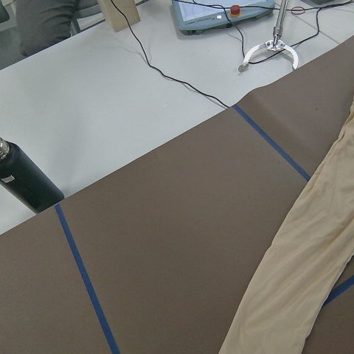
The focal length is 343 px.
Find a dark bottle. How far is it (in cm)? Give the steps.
Position in the image: (17, 173)
Endpoints: (1, 185), (28, 157)
Size in the image = √((28 - 1)² + (185 - 157)²) = 39 px
Real size ≈ 6.9 cm
Distance from the camera = focal length × real size / size in the image = 343 × 6.9 / 39 = 60.7 cm
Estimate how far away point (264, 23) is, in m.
1.032
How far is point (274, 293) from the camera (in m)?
0.499
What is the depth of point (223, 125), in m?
0.690
